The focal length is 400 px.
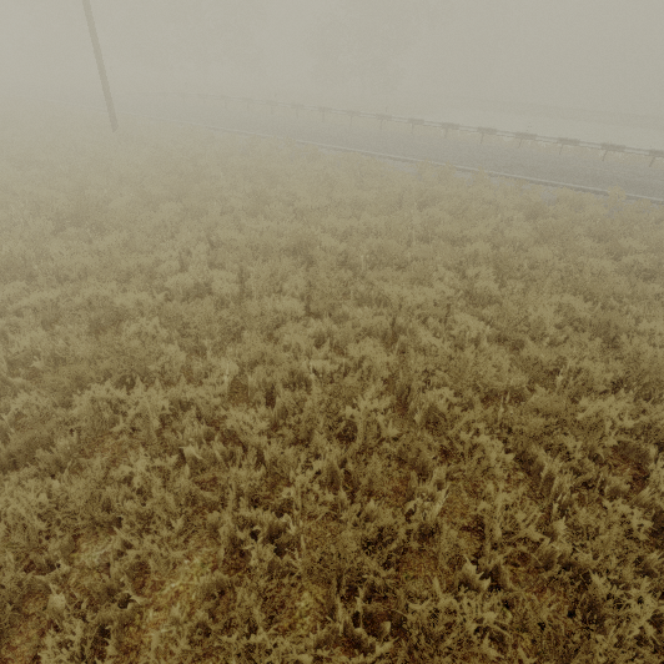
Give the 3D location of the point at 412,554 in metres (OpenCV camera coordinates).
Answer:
(0.71, 1.97, 3.53)

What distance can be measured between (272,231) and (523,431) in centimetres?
641

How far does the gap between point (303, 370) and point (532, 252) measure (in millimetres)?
6198

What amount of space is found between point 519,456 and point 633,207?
11612 mm

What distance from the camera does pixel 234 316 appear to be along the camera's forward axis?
6.08 meters

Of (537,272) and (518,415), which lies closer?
(518,415)

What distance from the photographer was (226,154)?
50.6 feet

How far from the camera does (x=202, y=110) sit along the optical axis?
998 inches

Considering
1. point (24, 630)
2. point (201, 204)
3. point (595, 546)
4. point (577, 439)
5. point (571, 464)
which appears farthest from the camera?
point (201, 204)

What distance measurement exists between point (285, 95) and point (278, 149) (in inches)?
1071

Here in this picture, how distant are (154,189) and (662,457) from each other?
11.6m

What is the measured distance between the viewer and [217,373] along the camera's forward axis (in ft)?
15.8

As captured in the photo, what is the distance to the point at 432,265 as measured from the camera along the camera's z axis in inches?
320

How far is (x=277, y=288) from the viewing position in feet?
22.0

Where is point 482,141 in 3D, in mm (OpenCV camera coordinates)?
(8900, -11267, 23621)

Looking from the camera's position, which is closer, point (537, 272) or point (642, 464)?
point (642, 464)

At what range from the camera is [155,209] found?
1006 centimetres

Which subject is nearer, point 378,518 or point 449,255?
point 378,518

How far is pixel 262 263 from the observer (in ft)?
25.4

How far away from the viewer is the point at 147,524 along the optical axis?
11.8 feet

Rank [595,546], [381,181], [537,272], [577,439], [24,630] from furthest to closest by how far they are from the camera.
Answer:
[381,181], [537,272], [577,439], [595,546], [24,630]

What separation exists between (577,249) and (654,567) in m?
7.57
